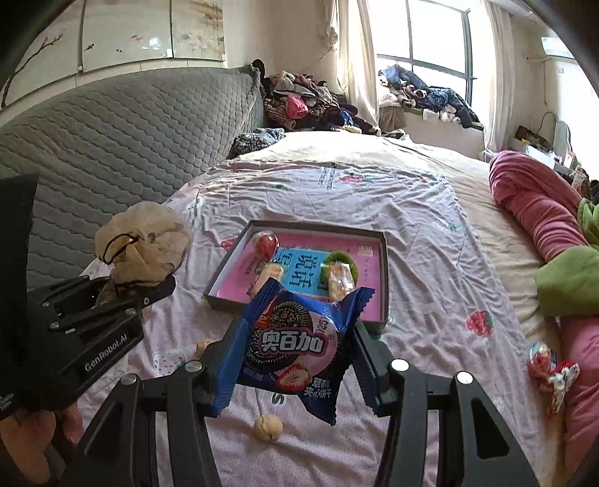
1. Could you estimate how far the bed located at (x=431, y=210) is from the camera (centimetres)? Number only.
56.3
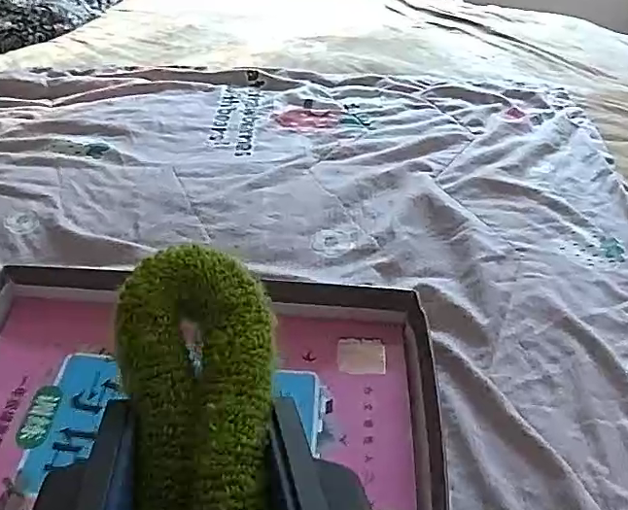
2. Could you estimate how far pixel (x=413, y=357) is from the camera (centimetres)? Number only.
38.9
